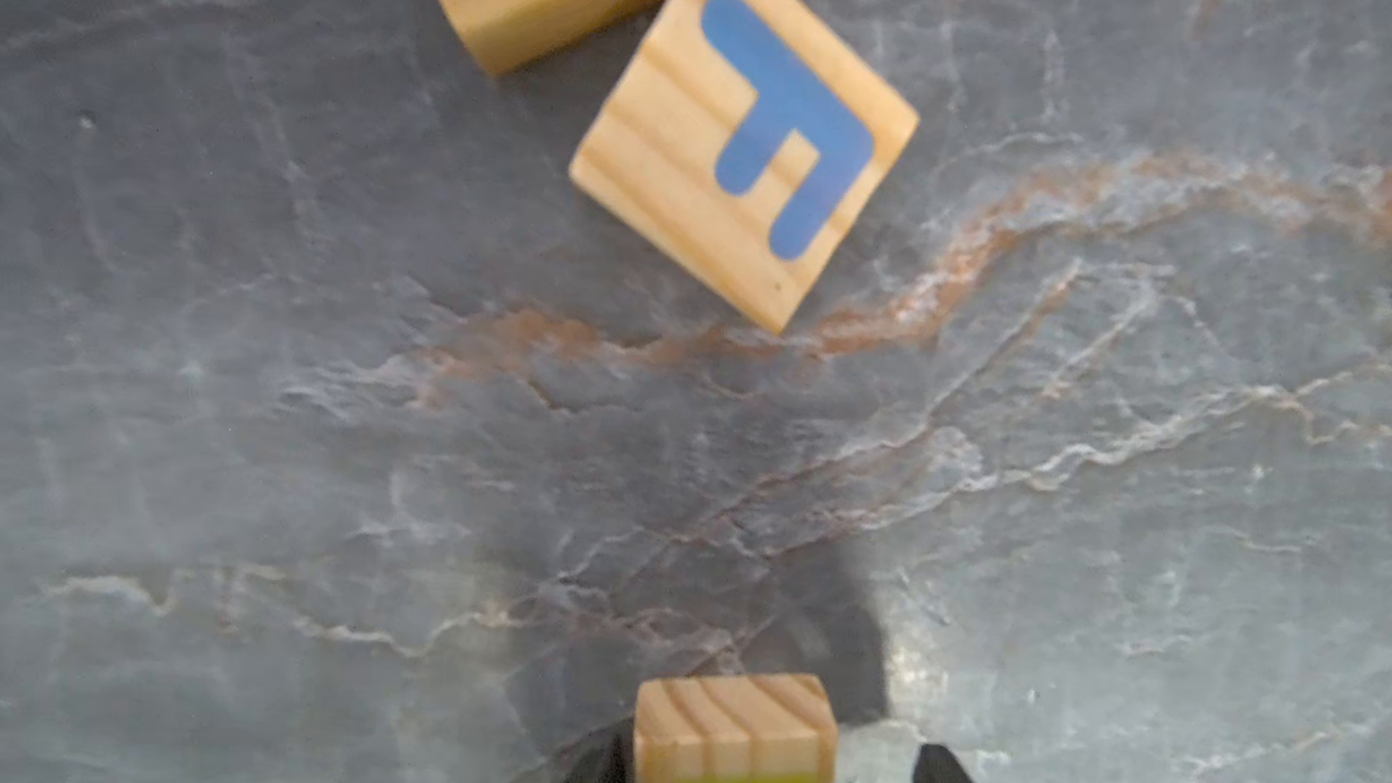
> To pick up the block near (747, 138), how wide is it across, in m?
It measures about 0.030 meters.
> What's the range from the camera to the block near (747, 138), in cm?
Approximately 6.9 centimeters.
